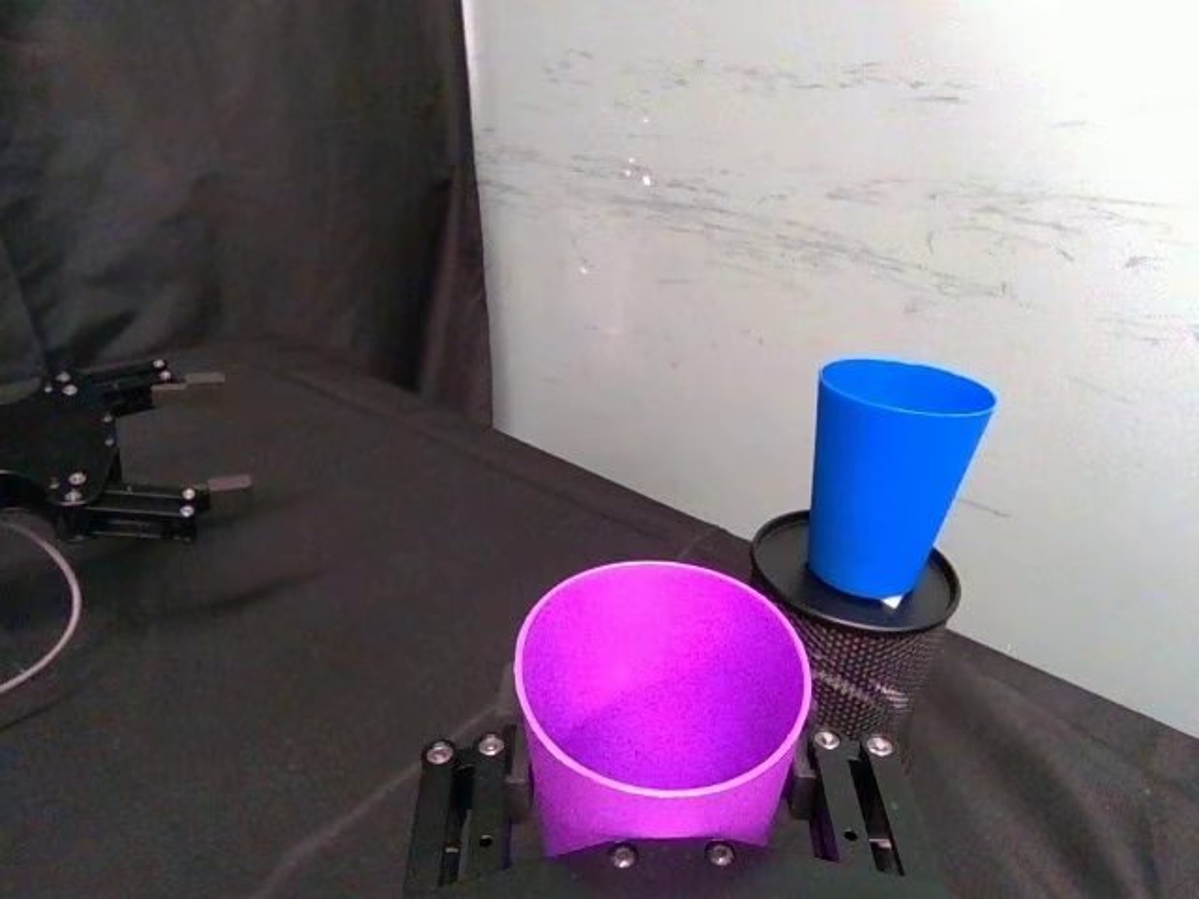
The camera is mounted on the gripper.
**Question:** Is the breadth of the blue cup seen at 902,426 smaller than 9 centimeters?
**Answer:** Yes

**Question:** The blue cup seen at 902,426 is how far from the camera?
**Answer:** 24.7 centimeters.

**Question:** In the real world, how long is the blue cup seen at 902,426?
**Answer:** Roughly 9.5 centimeters at its longest.

